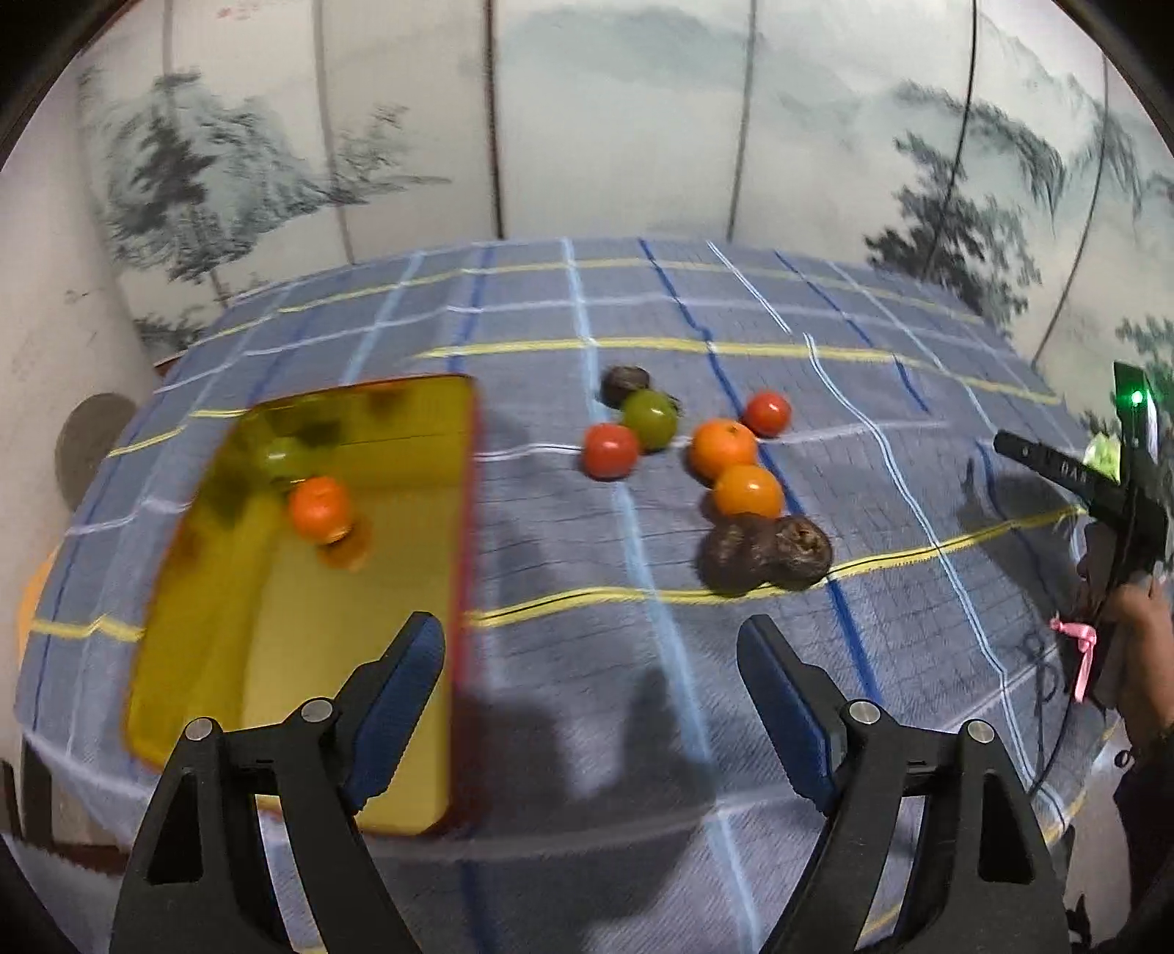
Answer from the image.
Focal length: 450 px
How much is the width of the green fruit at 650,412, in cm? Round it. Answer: About 3 centimetres
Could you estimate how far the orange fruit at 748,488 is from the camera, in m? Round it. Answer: About 0.22 metres
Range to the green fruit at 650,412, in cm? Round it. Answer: About 26 centimetres
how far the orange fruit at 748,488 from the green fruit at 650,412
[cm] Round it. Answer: About 8 centimetres
